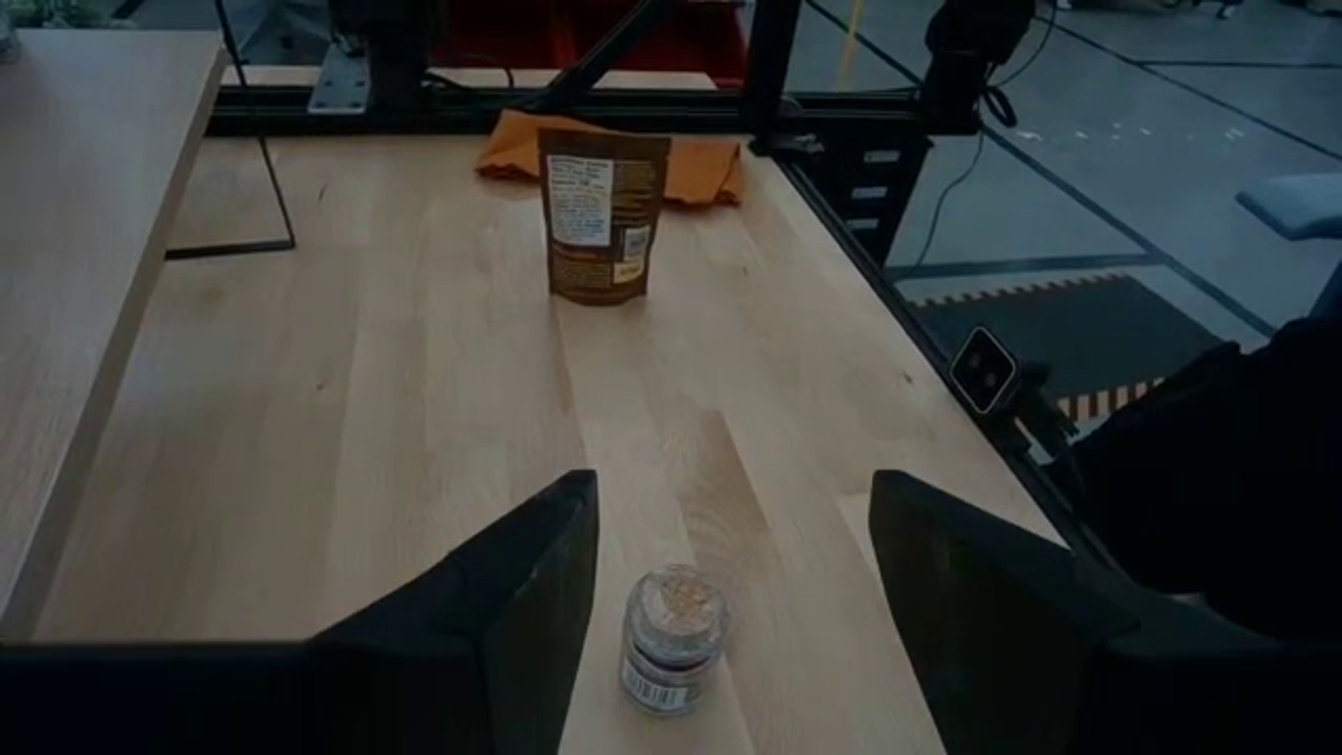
Prompt: Not the length, the width: how wide is the seasoning jar seen at (678, 617)? Tell me briefly.
Response: Maybe 3.7 cm.

Prompt: Can you tell how far the seasoning jar seen at (678, 617) is from the camera? Tell me briefly.
Response: About 25.3 cm.

